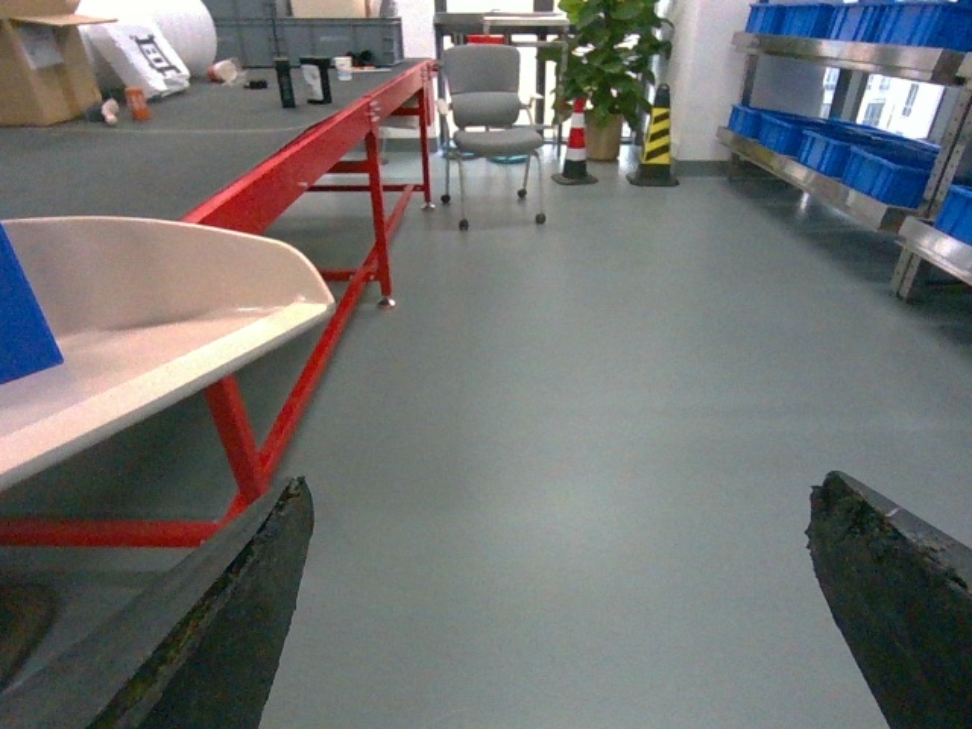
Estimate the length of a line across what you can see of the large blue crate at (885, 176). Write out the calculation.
Real size ≈ 15.7 cm
Endpoints: (878, 199), (890, 162)
Apparent size = √((890 − 878)² + (199 − 162)²) = 39 px
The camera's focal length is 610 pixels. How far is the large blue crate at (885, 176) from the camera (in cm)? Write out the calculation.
Depth = focal length × real size ÷ apparent size = 610 × 15.7 ÷ 39 = 245.6 cm
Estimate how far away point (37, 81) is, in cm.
154.8
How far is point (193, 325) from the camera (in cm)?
30.6
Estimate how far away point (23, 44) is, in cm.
150.5
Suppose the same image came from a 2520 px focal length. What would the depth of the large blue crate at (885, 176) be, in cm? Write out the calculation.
Depth = focal length × real size ÷ apparent size = 2520 × 15.7 ÷ 39 = 1014.5 cm
